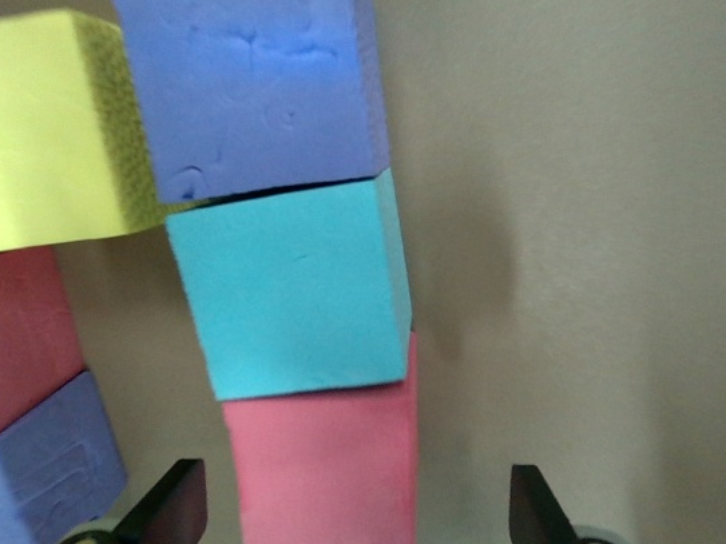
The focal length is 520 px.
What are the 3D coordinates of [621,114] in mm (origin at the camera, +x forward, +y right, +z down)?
(179, 91, -56)

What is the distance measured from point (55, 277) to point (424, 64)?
0.560 ft

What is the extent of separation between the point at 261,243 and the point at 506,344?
0.363 ft

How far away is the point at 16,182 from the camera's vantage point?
0.503 feet

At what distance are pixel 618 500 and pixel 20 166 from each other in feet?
0.833

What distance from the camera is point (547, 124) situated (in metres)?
0.183

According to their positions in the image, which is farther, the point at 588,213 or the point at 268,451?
the point at 588,213

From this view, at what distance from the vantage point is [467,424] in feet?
0.711

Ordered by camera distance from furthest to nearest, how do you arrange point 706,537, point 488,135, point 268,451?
point 706,537 → point 488,135 → point 268,451

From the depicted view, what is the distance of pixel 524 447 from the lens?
0.216 meters

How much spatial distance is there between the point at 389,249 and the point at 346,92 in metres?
0.045

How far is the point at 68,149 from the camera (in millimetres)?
149

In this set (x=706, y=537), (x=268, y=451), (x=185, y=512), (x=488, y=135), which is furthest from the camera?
(x=706, y=537)

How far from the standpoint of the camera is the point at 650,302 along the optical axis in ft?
0.635

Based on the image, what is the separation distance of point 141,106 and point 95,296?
111 mm

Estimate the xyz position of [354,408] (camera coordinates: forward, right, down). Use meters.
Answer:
(0.156, -0.002, 0.041)

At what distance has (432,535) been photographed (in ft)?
0.765

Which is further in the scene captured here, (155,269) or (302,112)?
(155,269)

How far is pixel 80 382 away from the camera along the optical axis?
8.88 inches

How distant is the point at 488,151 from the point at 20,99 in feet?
0.474

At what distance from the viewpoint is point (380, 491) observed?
0.521 ft

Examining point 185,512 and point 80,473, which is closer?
point 185,512

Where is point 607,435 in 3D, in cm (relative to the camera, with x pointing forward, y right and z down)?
(20.9, 10.3, 6.9)
